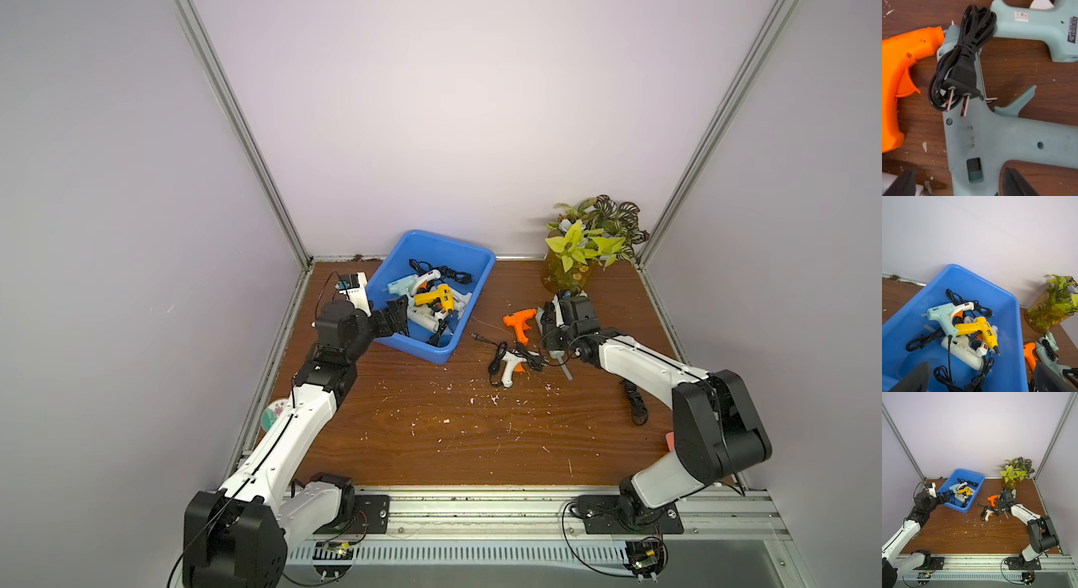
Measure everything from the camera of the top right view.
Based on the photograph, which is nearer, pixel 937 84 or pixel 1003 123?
pixel 937 84

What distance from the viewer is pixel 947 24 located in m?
0.198

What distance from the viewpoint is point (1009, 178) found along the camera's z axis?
0.093 meters

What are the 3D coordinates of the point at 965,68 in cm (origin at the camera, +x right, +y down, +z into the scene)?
(-1.2, -2.2, 12.6)

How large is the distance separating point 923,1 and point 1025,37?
0.136m

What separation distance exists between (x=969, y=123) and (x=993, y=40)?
4.31 inches

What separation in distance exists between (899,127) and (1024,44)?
0.568 feet

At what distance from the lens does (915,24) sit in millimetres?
193

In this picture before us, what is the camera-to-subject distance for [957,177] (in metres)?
0.139

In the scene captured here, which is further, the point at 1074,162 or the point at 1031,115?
the point at 1031,115

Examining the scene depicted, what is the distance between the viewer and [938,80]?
11.8 cm

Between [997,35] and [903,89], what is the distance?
0.114 metres

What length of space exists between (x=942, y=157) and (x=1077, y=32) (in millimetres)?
189

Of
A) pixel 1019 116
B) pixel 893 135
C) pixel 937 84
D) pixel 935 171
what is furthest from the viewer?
pixel 1019 116

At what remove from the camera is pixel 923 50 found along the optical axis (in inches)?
6.61

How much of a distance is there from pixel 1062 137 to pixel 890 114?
6.37 inches

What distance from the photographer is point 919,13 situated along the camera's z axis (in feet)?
0.643

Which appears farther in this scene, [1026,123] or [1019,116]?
[1019,116]

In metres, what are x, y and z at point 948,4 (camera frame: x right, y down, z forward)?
(-0.042, -0.115, 0.204)

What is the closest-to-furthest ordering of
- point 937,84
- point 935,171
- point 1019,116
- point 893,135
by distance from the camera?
point 937,84, point 893,135, point 935,171, point 1019,116

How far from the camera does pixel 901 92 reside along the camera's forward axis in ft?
0.535

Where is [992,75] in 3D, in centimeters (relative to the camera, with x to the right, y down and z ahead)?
(1.3, -2.5, 19.5)

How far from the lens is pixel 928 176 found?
0.553 ft
